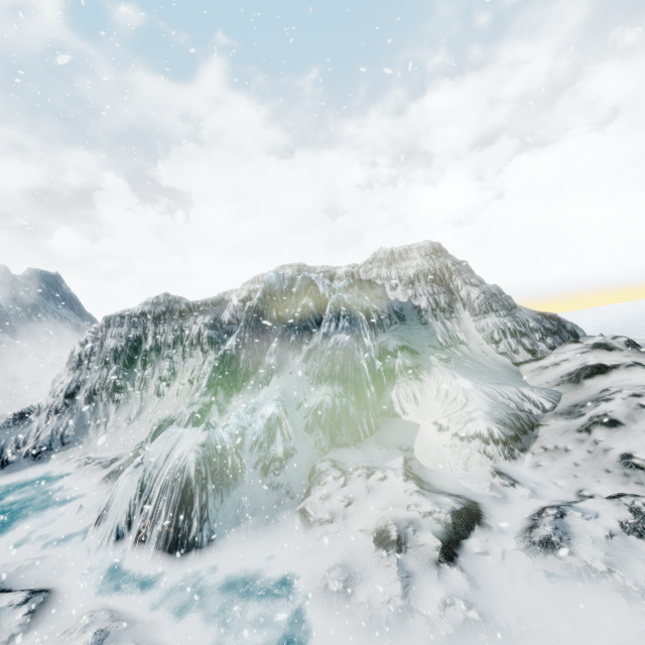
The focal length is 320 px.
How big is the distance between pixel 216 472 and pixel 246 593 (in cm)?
193

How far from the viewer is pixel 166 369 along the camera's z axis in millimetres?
12953

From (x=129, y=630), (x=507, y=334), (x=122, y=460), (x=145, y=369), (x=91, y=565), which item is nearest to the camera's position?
(x=129, y=630)

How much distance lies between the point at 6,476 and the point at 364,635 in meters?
11.5

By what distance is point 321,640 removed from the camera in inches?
145

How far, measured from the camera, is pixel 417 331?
38.0ft

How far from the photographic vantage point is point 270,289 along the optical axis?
12672 mm

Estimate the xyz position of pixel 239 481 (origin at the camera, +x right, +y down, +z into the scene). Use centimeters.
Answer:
(-158, 302, 614)

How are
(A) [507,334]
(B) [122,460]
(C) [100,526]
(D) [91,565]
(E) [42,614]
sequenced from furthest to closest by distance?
(A) [507,334]
(B) [122,460]
(C) [100,526]
(D) [91,565]
(E) [42,614]

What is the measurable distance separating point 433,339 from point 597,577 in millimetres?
7833

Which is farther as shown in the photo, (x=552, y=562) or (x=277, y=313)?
(x=277, y=313)

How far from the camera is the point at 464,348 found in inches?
428

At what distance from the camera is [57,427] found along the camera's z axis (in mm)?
11164

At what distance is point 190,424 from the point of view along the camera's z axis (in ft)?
28.9

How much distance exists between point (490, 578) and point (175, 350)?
12.8 meters

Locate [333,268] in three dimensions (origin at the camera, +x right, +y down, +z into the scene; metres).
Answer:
(0.56, -2.85, 17.03)

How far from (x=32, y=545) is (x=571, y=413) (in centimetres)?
1097

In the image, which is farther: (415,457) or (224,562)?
(415,457)

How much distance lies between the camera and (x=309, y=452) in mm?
7207

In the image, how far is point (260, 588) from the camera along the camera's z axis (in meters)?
4.57

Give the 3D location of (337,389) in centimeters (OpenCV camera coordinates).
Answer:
(40, 185, 889)

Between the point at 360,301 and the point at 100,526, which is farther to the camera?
the point at 360,301

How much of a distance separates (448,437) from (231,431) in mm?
4784
